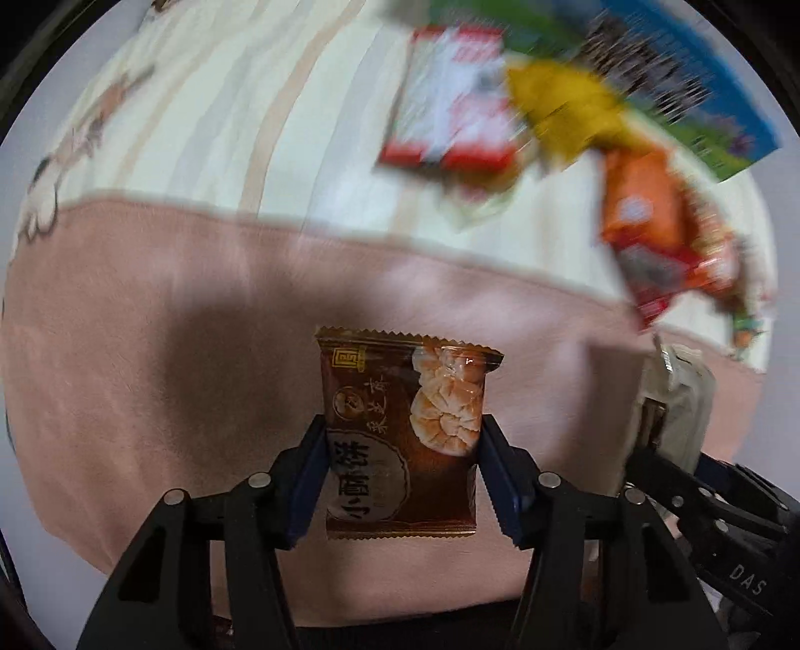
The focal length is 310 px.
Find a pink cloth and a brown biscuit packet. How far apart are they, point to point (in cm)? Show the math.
Pink cloth: pixel (223, 319), depth ≈ 12.9 cm
Brown biscuit packet: pixel (404, 398), depth ≈ 9.6 cm
Offset in the image plane ≈ 9.0 cm
Depth offset = 12.9 - 9.6 = 3.3 cm
Total distance = sqrt(offset in the image plane^2 + depth offset^2) = sqrt(9.0^2 + 3.3^2) = 9.6 cm
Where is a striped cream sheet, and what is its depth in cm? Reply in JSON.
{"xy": [262, 111], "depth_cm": 11.3}
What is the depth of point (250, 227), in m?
0.123
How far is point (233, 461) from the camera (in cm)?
13.7
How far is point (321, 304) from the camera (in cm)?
13.1
